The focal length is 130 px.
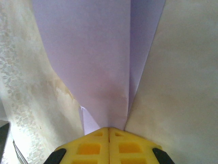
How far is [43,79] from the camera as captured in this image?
0.155 meters

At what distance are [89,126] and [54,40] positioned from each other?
77mm

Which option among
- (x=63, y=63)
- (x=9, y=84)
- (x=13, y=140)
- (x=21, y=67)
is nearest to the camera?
(x=63, y=63)

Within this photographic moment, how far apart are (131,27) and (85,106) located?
0.069m

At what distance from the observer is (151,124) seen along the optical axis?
0.229ft

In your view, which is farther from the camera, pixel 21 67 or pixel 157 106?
pixel 21 67

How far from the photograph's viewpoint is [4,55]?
0.268m

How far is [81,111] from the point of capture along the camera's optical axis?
0.370 ft

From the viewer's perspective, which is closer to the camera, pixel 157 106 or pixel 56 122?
pixel 157 106

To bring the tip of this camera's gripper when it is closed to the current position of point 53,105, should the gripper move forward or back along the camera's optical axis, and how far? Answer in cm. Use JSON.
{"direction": "forward", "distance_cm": 5.9}

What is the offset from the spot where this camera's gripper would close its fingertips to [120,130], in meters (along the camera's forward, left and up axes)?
(-0.010, -0.006, 0.006)

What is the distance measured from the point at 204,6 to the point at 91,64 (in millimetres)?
61

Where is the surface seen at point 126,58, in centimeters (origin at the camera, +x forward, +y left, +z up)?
(6.8, -0.9, 1.3)

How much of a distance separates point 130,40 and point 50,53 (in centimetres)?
8.8

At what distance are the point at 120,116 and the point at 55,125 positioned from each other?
11.9cm

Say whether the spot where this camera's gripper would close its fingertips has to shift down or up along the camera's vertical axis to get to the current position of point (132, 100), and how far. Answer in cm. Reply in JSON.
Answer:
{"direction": "up", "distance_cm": 2.6}

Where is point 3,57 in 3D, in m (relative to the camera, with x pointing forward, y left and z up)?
(0.277, 0.221, 0.054)

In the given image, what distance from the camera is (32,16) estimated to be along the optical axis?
5.23 inches

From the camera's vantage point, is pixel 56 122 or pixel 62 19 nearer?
pixel 62 19

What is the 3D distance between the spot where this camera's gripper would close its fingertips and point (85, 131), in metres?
0.033

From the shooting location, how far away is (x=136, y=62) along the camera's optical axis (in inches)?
2.59

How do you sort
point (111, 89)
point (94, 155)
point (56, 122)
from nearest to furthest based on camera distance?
1. point (94, 155)
2. point (111, 89)
3. point (56, 122)

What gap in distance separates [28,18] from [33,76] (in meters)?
0.071

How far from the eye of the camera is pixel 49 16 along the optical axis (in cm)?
10.6

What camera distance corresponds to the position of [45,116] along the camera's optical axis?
0.600ft

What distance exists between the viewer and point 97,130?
0.084 m

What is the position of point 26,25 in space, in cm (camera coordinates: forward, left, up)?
(15.0, 9.4, 6.6)
